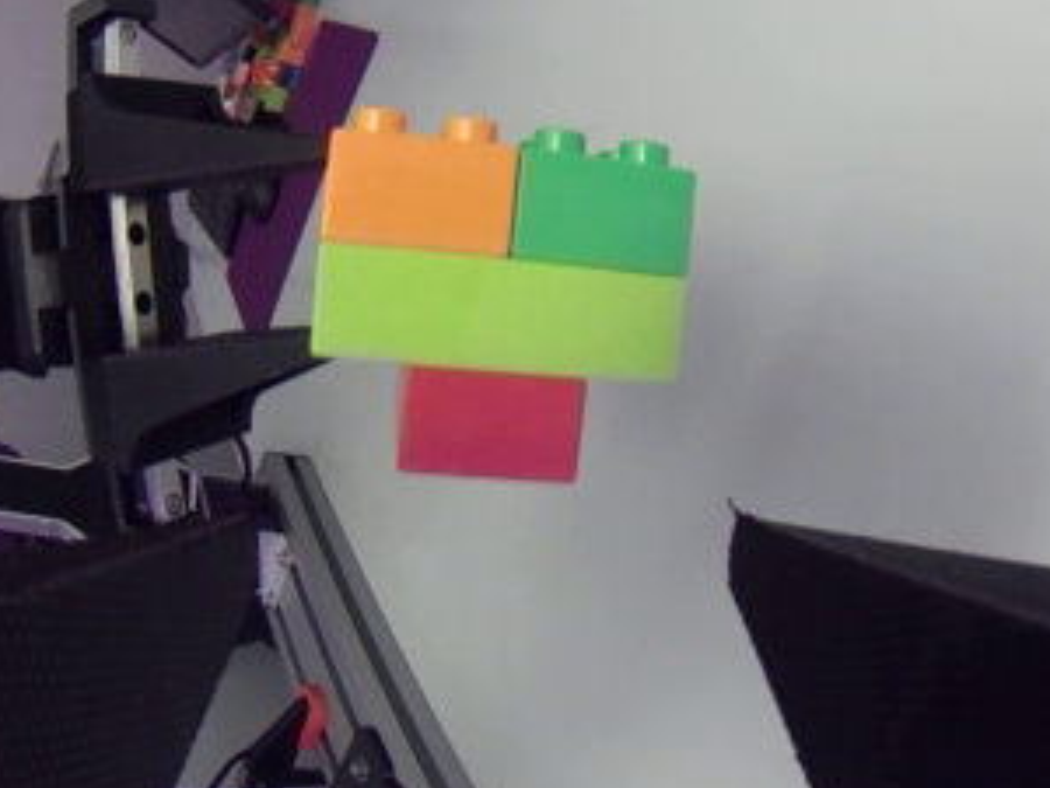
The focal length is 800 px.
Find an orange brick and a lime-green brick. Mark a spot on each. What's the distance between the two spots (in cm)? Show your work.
Orange brick: pixel (414, 183), depth ≈ 12.8 cm
Lime-green brick: pixel (414, 306), depth ≈ 12.9 cm
Gap in the image plane ≈ 2.0 cm
Depth gap = 12.9 − 12.8 = 0.1 cm
Total distance = √(gap in the image plane² + depth gap²) = √(2.0² + 0.1²) = 2.0 cm
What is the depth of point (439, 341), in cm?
13.0
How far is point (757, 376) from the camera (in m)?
0.284
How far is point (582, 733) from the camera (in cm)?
31.3
